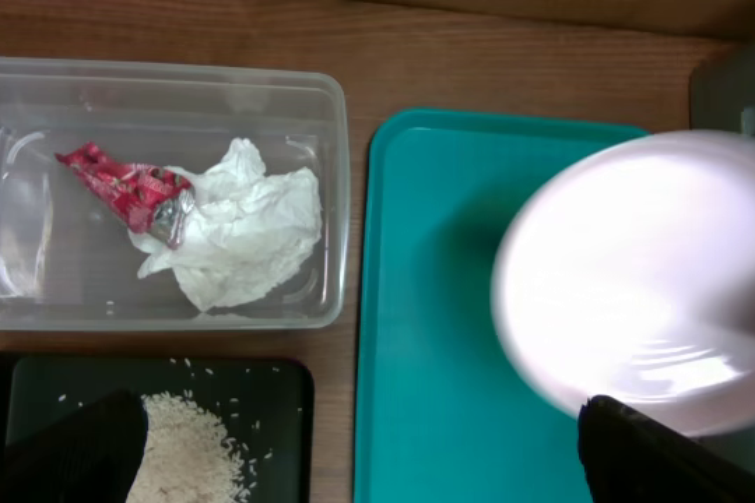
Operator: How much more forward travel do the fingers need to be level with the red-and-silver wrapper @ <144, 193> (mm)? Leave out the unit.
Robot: 270
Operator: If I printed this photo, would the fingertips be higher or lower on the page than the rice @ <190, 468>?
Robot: higher
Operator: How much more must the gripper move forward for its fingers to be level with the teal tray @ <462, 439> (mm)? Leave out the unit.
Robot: 228
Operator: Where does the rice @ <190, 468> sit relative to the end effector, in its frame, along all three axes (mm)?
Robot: 149 left / 264 down / 194 forward
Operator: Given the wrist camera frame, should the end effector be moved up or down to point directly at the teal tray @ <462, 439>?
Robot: down
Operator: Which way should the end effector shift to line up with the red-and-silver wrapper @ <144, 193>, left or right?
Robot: left
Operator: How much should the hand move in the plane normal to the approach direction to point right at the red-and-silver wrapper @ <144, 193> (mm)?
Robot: 174 left / 43 down
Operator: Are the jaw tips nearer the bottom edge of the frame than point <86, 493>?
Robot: no
